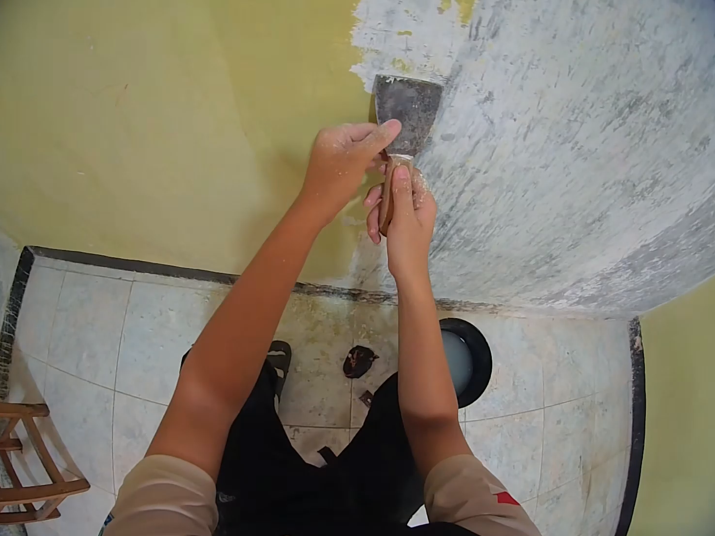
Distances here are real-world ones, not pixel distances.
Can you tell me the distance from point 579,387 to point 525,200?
107.2cm

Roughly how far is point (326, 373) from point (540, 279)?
689 mm

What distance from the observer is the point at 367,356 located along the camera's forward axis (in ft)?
2.82

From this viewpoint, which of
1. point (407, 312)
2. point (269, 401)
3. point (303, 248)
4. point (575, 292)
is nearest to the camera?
point (303, 248)

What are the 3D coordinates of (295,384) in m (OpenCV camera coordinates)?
(-0.181, 0.348, 0.831)

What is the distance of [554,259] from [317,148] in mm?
643

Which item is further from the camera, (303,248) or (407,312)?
(407,312)

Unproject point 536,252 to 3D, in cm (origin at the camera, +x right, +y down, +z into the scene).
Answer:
(42.0, -3.7, 60.9)

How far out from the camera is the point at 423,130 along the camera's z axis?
12.29 inches

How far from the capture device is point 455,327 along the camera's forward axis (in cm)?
76.6

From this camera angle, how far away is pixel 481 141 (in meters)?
0.35

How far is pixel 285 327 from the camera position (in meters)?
0.90

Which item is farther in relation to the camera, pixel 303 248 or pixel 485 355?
pixel 485 355

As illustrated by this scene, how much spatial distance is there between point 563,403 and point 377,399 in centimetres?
93.8

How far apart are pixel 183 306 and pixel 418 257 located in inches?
32.15

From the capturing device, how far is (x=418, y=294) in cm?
36.2

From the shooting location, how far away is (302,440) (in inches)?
29.90

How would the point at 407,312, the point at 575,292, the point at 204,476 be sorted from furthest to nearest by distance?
1. the point at 575,292
2. the point at 407,312
3. the point at 204,476

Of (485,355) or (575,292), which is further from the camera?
(575,292)

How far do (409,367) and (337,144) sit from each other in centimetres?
30.3

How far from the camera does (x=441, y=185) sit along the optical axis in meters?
0.44

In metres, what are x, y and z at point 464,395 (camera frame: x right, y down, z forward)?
(0.289, 0.340, 0.714)

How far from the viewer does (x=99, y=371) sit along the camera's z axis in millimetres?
697
